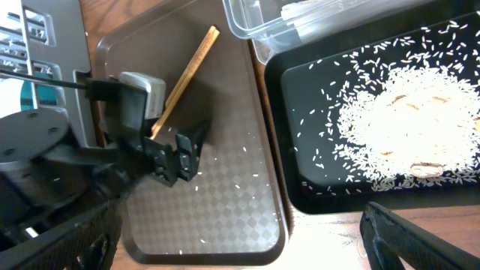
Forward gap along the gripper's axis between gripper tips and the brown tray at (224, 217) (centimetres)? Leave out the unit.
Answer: 20.0
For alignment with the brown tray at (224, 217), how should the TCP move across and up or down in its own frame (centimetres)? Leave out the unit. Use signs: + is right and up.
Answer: (-2.0, -18.7)
